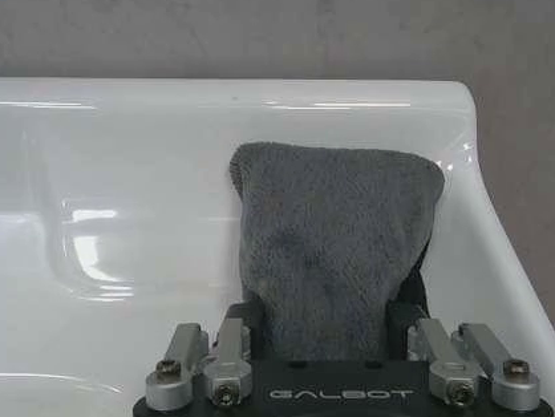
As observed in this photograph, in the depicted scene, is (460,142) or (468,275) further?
(460,142)

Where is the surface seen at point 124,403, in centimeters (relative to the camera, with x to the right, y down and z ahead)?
(-6.5, 8.3, 22.5)

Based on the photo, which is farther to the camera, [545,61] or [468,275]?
[545,61]

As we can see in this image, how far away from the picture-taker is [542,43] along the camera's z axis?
0.276m

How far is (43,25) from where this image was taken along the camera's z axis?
0.794 ft

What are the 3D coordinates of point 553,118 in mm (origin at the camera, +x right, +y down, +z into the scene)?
(173, -56, 316)

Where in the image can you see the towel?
[331,234]

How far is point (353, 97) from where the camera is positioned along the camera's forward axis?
26.4 cm

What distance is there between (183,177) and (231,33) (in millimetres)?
75

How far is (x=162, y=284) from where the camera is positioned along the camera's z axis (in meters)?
0.256

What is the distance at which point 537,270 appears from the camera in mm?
436

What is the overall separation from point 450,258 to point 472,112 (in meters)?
0.080

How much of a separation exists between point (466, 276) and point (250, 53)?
15.1 cm

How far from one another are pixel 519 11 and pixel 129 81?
203 mm

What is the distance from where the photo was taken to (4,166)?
10.20 inches

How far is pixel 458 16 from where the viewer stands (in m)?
0.260

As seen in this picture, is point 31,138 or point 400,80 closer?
point 31,138

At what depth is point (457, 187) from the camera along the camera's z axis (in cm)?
25.5
